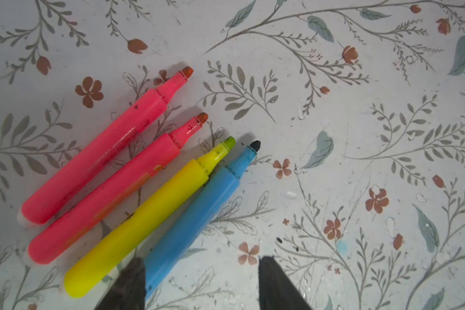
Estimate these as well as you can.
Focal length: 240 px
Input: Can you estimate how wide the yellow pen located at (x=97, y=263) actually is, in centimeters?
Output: Around 1.5 centimeters, I'd say.
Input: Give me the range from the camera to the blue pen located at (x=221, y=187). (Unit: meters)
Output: About 0.139 meters from the camera.
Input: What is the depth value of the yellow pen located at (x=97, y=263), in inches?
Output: 5.1 inches or so.
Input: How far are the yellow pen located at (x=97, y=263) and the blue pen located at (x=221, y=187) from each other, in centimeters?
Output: approx 7.7 centimeters
